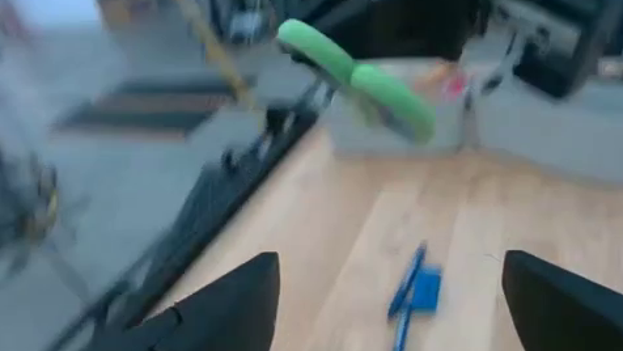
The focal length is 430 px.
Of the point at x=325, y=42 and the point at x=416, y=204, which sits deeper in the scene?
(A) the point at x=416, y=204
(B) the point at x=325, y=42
(A) the point at x=416, y=204

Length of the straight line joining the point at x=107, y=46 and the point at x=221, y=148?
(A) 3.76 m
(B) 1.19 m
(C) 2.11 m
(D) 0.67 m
(A) 3.76 m

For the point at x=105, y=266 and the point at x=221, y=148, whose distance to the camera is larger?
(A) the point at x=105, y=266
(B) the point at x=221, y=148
(B) the point at x=221, y=148

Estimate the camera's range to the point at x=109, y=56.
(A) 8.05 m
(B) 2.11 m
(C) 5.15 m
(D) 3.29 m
(C) 5.15 m

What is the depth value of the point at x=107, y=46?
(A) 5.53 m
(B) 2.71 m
(A) 5.53 m

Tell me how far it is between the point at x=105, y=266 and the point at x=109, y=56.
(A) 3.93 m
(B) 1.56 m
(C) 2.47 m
(A) 3.93 m

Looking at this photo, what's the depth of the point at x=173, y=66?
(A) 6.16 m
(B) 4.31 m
(B) 4.31 m

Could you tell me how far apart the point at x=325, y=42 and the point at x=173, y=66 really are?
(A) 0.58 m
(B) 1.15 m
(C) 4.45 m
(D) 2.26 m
(C) 4.45 m

